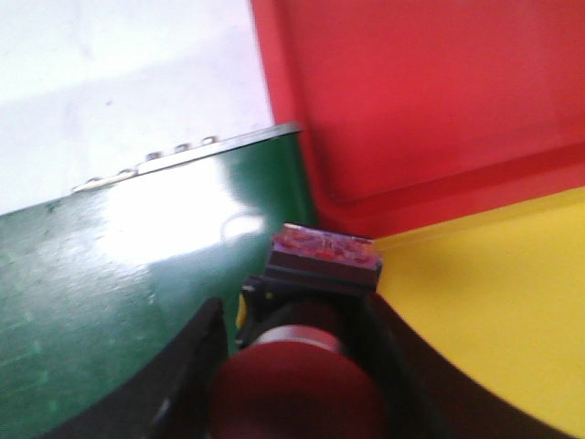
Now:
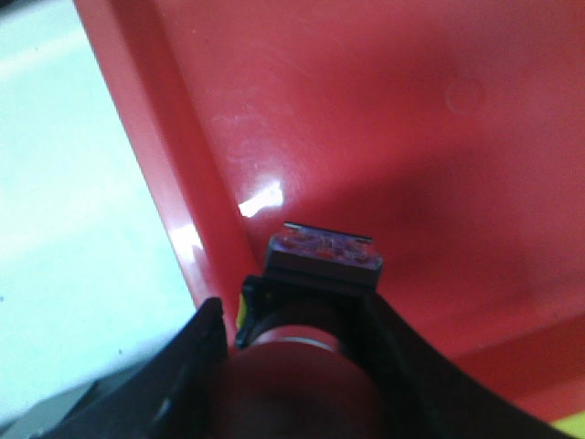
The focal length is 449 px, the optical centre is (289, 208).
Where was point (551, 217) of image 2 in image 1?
[506, 86]
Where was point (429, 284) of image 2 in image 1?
[419, 126]
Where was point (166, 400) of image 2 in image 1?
on the gripper
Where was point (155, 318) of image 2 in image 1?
[221, 132]
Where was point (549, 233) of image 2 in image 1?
[504, 98]
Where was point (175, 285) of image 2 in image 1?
[238, 109]
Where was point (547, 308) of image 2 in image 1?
[500, 150]
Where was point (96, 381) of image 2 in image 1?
hidden
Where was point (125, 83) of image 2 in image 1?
out of view
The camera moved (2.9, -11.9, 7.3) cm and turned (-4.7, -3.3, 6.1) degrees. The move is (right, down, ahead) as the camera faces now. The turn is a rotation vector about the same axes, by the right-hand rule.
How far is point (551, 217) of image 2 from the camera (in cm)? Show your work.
Match in image 1: (506, 86)
Lens distortion: small
Corrected for the turn = (506, 86) rotated by (4.7, 3.3, -6.1) degrees = (528, 16)
Parallax in y = 16 - 217 = -201 px
Pixels from centre = 16 - 208 = -192 px
Depth = (focal length * move down - pixels from centre * move ahead) / parallax = (449 * (-11.9) - (-192) * 7.3) / (-201) = (-5343.1 - (-1401.6)) / (-201) = -3941.5 / (-201) = 19.6 cm
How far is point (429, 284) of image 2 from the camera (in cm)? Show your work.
Match in image 1: (419, 126)
Lens distortion: small
Corrected for the turn = (419, 126) rotated by (4.7, 3.3, -6.1) degrees = (439, 70)
Parallax in y = 70 - 284 = -214 px
Pixels from centre = 70 - 208 = -138 px
Depth = (focal length * move down - pixels from centre * move ahead) / parallax = (449 * (-11.9) - (-138) * 7.3) / (-214) = (-5343.1 - (-1007.4)) / (-214) = -4335.7 / (-214) = 20.3 cm
